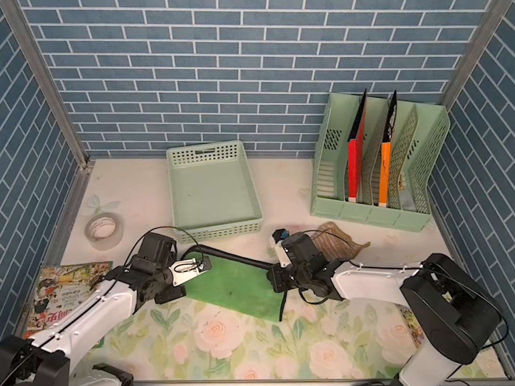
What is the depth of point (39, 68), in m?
0.97
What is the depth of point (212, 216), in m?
1.08
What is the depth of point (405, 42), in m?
0.95
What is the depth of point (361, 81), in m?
1.04
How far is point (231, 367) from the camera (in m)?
0.80
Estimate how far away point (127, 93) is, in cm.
106.6
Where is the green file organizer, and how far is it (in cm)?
(381, 155), 86.4 cm
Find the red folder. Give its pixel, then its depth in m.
(354, 148), 0.880 m
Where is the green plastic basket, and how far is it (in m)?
(213, 195), 1.127 m
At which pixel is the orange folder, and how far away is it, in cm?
(387, 143), 84.9 cm
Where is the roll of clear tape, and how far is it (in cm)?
(105, 231), 103.0 cm
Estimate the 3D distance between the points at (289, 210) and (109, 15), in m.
0.74
